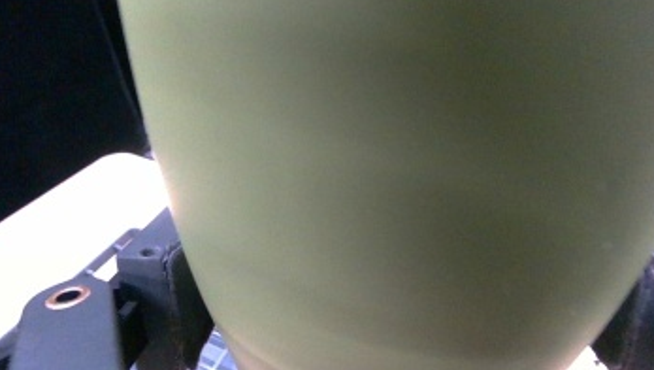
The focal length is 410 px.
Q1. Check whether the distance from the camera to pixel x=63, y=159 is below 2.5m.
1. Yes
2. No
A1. 1.

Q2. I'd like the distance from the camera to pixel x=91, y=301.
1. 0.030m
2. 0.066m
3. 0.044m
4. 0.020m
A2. 2.

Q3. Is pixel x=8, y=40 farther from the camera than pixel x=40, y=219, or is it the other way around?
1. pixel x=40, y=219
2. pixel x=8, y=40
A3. 2.

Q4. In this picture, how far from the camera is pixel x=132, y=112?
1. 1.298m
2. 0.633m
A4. 1.

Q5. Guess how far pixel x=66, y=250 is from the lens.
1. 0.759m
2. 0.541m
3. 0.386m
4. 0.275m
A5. 3.

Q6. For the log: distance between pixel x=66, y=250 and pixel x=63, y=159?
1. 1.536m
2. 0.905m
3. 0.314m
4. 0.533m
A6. 2.

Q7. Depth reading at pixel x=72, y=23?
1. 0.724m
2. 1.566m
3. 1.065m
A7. 3.

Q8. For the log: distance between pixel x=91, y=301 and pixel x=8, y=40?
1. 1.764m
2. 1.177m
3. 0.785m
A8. 2.

